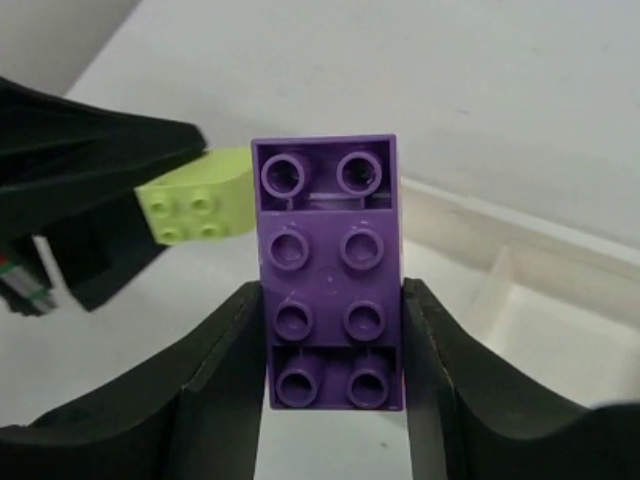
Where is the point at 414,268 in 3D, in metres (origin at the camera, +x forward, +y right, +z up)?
(0.370, 0.056, -0.017)

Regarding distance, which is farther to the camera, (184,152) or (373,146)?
(184,152)

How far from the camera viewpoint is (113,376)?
0.433 metres

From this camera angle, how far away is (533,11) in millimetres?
421

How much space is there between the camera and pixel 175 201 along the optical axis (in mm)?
242

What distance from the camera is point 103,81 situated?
0.604 m

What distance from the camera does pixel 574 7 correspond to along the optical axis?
40.8 cm

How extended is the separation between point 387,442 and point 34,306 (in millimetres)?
186

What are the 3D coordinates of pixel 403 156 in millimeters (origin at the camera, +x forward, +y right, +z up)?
(413, 56, 56)

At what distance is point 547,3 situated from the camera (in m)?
0.419

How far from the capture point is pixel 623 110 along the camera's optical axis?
1.178 ft

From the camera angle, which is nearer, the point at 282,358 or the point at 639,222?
the point at 282,358

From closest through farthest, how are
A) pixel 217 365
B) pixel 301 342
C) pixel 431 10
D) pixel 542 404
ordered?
pixel 542 404 < pixel 217 365 < pixel 301 342 < pixel 431 10

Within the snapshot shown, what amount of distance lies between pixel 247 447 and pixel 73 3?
0.680 m

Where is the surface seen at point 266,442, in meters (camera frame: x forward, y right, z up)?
(0.364, -0.030, -0.115)

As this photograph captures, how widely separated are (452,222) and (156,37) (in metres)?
0.401

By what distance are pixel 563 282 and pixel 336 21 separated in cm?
29.8

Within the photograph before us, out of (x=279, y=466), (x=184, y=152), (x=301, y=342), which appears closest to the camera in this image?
(x=301, y=342)

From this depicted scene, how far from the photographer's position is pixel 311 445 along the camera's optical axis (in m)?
0.351

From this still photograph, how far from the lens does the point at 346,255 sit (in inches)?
5.38

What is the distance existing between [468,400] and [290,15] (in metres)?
0.502

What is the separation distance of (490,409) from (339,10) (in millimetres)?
481

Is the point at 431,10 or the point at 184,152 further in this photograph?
the point at 431,10
